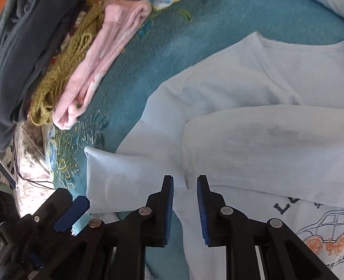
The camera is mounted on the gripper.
1. Which is the more distant of the surface at (x=238, y=78) and the surface at (x=264, y=255)?
The surface at (x=238, y=78).
2. The surface at (x=229, y=27) and the surface at (x=164, y=11): which one is nearer to the camera?
The surface at (x=229, y=27).
3. How far is the surface at (x=264, y=255) to the surface at (x=124, y=35), in inches?
13.6 inches.
4. What's the camera depth reading for the surface at (x=124, y=35), in inches?
9.8 inches.
5. Give the depth of the surface at (x=194, y=40) relative to the camera. (Unit: inches)
6.9 inches.
6. Can you tell how far the surface at (x=85, y=20) is from the camera, in inches?
7.6 inches.
7. Estimate the real-world distance between the surface at (x=238, y=78) and the surface at (x=85, y=20). (Unit: inches)
10.5 inches.
8. need distance the surface at (x=229, y=27) to the surface at (x=164, y=11)
(Unit: inches)
5.2 inches.
